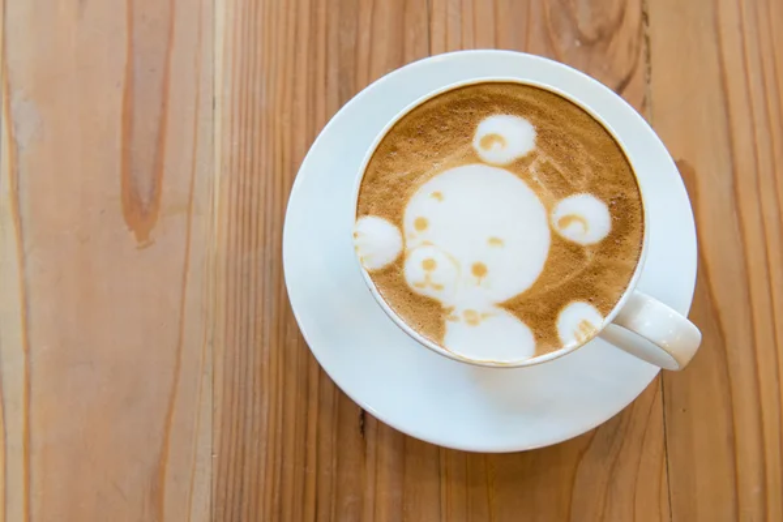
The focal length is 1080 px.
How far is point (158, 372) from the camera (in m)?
0.444
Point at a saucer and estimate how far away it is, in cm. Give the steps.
Pixel: (424, 372)
Endpoints: (287, 212), (655, 368)
Size in the image = sqrt((655 - 287)**2 + (368 - 212)**2) = 400 px
Real size ~ 15.0 cm
Depth = focal length * real size / size in the image = 1080 * 15.0 / 400 = 40.5 cm
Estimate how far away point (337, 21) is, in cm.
45.6
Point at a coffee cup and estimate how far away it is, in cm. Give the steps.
Pixel: (509, 229)
Endpoints: (376, 140), (694, 351)
Size in the image = sqrt((694 - 376)**2 + (351 - 140)**2) = 382 px
Real size ~ 13.4 cm
Depth = focal length * real size / size in the image = 1080 * 13.4 / 382 = 37.9 cm
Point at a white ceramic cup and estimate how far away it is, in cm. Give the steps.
Pixel: (629, 312)
Endpoints: (389, 122), (684, 364)
Size in the image = sqrt((684 - 389)**2 + (364 - 122)**2) = 382 px
Real size ~ 13.0 cm
Depth = focal length * real size / size in the image = 1080 * 13.0 / 382 = 36.8 cm
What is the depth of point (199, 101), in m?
0.455
